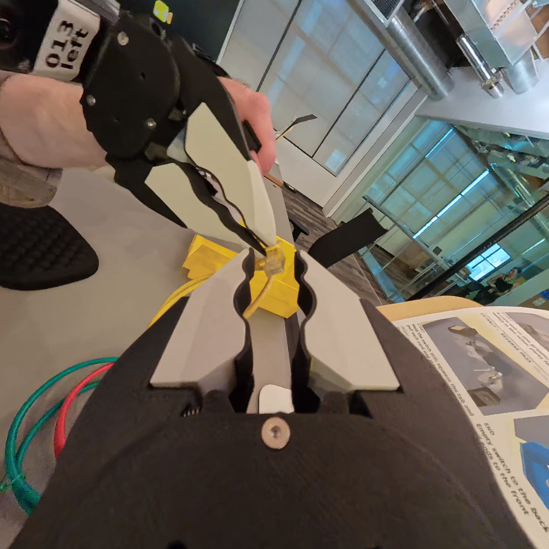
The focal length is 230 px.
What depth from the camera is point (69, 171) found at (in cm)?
51.9

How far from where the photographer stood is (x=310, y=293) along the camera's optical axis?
0.099 meters

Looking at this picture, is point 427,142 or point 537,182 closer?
point 537,182

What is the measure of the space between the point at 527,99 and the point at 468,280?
342.2cm

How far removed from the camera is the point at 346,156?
195.41 inches

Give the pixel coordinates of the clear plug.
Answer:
[270, 258]

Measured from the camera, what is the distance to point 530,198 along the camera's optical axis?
4.340 metres

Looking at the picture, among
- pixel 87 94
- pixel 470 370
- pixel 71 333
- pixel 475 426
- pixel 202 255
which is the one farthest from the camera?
pixel 202 255

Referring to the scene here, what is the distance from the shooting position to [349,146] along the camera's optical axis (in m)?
4.849

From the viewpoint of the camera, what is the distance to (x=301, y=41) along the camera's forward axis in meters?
3.828

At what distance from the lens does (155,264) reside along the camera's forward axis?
1.543 ft

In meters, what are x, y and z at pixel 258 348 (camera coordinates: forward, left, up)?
(0.469, 0.033, -0.151)

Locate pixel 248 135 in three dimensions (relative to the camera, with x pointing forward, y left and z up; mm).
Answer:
(161, 18, 97)

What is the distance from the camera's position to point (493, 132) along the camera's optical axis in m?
3.586

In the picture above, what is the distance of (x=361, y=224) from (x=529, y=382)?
1150 millimetres

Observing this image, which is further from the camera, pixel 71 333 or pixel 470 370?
pixel 71 333

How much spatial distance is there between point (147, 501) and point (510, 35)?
411.1 centimetres

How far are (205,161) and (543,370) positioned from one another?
0.416 metres
